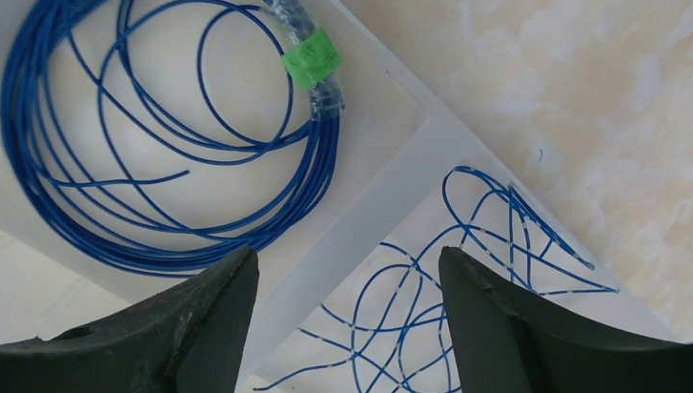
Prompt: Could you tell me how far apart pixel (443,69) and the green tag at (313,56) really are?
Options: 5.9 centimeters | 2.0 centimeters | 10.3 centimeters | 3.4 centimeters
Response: 5.9 centimeters

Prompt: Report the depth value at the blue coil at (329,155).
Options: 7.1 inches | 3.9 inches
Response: 7.1 inches

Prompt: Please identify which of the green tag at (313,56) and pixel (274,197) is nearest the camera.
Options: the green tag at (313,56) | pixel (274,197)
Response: the green tag at (313,56)

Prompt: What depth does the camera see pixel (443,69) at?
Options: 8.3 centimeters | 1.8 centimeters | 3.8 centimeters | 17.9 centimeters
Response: 17.9 centimeters

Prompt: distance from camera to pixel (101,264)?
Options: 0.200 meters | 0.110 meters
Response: 0.200 meters

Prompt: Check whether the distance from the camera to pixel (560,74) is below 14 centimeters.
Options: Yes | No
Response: No

